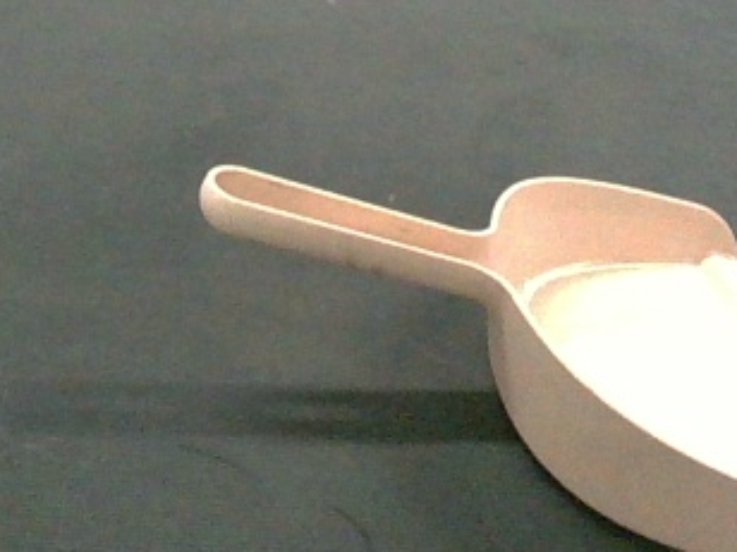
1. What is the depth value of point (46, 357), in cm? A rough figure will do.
approx. 44 cm
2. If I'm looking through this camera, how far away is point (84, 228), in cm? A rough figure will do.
approx. 54 cm
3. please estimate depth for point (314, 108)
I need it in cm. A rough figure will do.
approx. 72 cm
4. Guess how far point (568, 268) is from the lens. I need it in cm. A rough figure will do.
approx. 52 cm
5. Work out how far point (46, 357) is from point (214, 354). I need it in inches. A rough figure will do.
approx. 3 in
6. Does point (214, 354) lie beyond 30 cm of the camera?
yes
